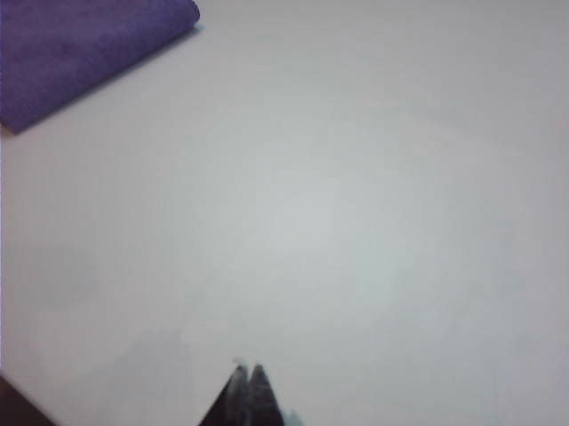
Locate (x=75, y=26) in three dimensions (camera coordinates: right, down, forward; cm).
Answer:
(-14.8, -12.8, 27.9)

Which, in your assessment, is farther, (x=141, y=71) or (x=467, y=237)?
(x=141, y=71)

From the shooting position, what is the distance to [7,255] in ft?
0.598

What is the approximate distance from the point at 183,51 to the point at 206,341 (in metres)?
0.214

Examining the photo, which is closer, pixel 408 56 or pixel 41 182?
pixel 41 182

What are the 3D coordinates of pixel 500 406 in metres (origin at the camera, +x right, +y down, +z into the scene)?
(0.073, 0.068, 0.140)

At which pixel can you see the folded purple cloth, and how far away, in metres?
[80, 44], 0.255 metres

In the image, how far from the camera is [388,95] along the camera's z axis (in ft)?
0.830

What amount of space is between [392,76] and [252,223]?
0.146 meters

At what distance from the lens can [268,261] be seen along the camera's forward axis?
0.179m

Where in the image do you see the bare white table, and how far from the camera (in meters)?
[356,222], 0.192 meters

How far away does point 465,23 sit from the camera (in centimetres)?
30.7

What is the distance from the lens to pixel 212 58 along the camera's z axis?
11.11 inches

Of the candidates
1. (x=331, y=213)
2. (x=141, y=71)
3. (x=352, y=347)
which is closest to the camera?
(x=352, y=347)

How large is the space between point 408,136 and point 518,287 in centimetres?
10.0

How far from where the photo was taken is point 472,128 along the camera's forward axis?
232 millimetres

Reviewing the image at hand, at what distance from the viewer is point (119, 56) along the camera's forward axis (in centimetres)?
26.4

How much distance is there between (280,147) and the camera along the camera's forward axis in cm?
22.5

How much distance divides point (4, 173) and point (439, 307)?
226 millimetres
